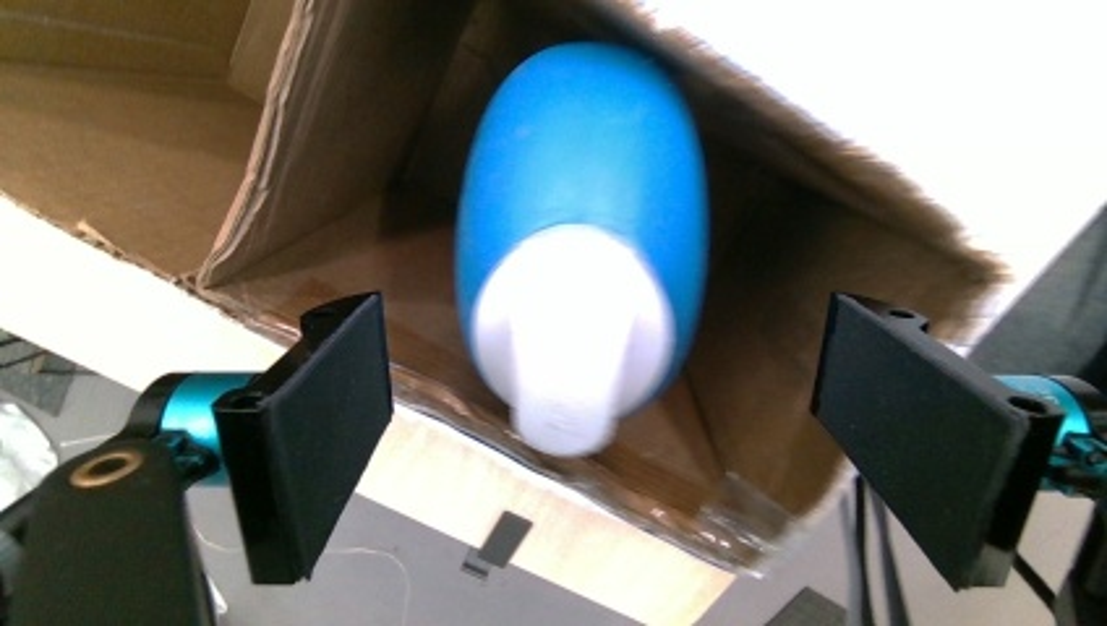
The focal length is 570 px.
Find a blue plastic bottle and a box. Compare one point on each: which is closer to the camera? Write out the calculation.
Blue plastic bottle: at (583, 217), depth ≈ 10.1 cm
Box: at (236, 136), depth ≈ 21.4 cm
Comparison: 10.1 < 21.4
Closer: blue plastic bottle
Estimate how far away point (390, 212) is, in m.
0.23
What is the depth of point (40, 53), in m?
0.17
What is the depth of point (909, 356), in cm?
7.8
